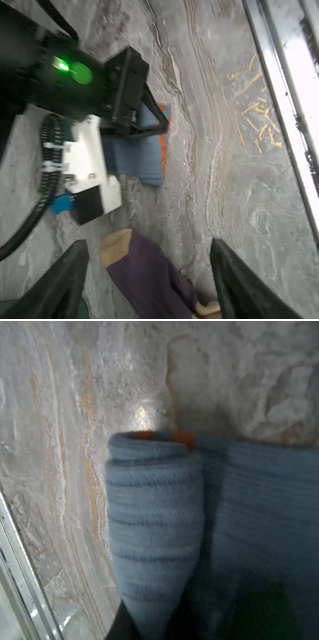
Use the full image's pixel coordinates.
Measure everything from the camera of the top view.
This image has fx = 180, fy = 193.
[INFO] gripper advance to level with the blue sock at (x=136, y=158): 0.163 m
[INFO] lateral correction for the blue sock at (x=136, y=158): left
